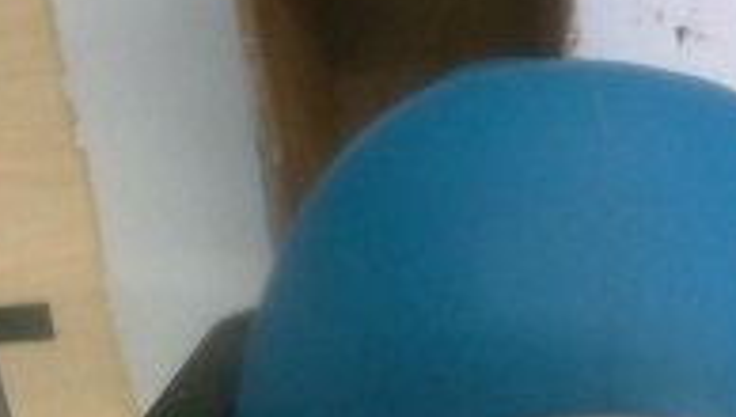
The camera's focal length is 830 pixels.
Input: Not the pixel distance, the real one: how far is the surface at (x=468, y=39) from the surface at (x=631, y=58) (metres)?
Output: 0.080
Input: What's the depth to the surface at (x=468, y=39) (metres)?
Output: 0.412
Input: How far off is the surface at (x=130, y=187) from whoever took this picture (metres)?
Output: 0.445
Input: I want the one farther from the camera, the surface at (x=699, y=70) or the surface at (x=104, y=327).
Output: surface at (x=104, y=327)
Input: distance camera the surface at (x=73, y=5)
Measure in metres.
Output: 0.436
